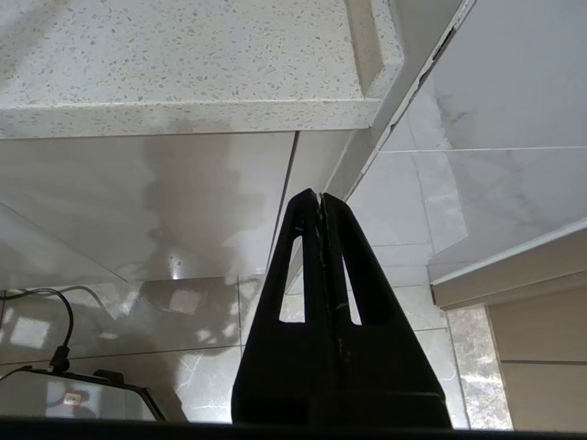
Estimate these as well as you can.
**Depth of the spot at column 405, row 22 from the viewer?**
I'd estimate 264 mm.

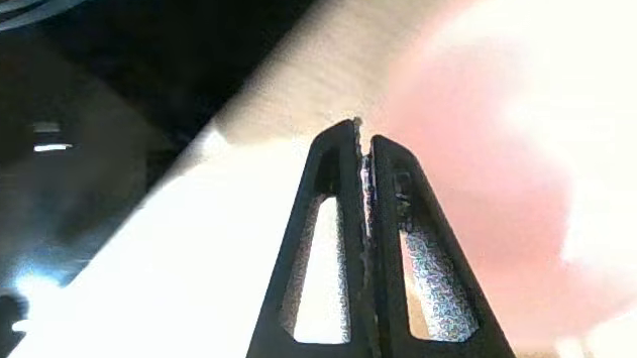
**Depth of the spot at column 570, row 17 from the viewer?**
I'd estimate 240 mm.

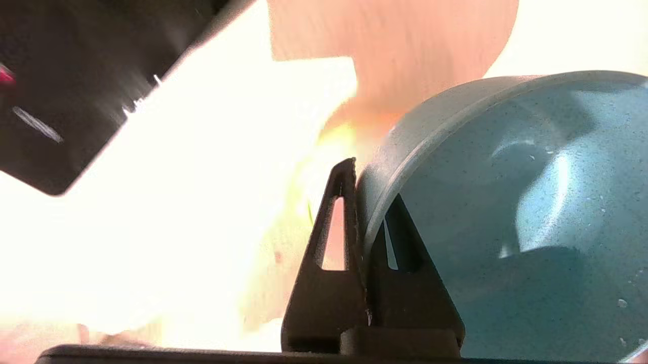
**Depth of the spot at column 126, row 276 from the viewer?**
I'd estimate 278 mm.

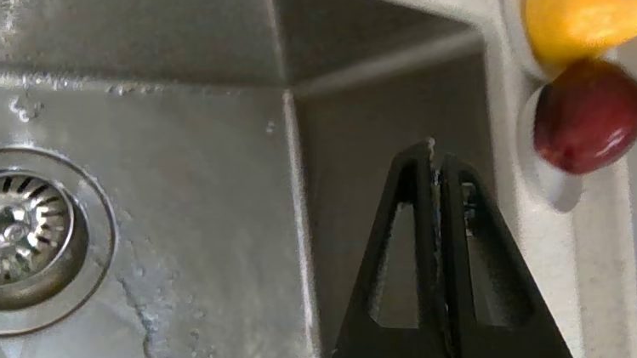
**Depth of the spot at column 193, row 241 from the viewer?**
I'd estimate 445 mm.

